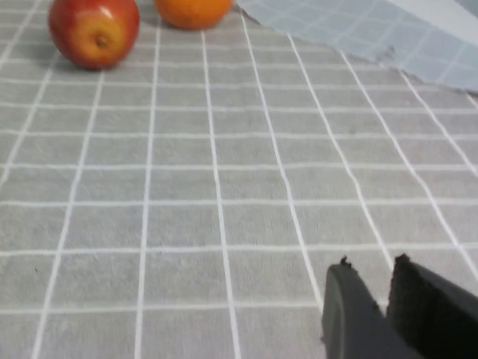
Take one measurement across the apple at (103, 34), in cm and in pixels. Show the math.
Actual span ≈ 7.5 cm
Opposite edges: (50, 34), (137, 34)
Span in pixels = 137 - 50 = 87 px
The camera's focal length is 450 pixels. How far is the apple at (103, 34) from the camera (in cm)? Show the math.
Distance = focal length · actual span / span in pixels = 450 · 7.5 / 87 = 38.8 cm
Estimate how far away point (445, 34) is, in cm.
49.4
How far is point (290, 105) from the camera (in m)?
0.391
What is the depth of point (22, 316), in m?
0.231
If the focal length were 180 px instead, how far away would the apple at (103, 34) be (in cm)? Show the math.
Distance = focal length · actual span / span in pixels = 180 · 7.5 / 87 = 15.5 cm
